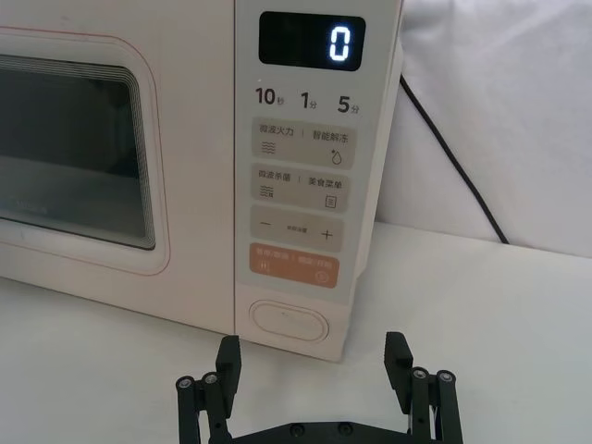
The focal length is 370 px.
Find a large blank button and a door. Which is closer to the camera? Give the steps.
Large blank button: pixel (289, 322), depth ≈ 25.1 cm
Door: pixel (186, 139), depth ≈ 21.5 cm
Comparison: 21.5 < 25.1
Closer: door
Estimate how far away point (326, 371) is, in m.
0.269
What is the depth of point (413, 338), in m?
0.307
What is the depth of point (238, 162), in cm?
21.1
